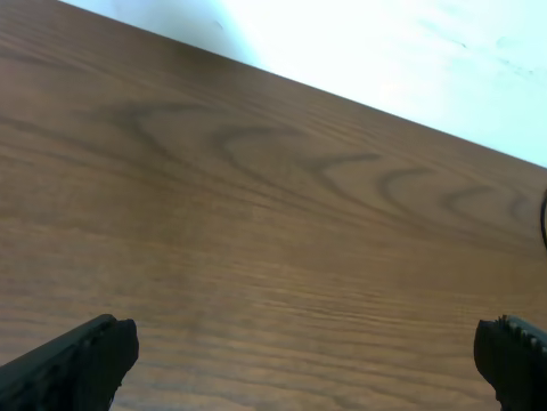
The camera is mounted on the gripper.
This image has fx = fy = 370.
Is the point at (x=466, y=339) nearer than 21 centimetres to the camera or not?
no
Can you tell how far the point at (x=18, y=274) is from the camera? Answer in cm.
30.3 centimetres
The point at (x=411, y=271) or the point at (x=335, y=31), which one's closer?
the point at (x=335, y=31)
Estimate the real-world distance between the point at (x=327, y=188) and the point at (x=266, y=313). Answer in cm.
15.2 centimetres
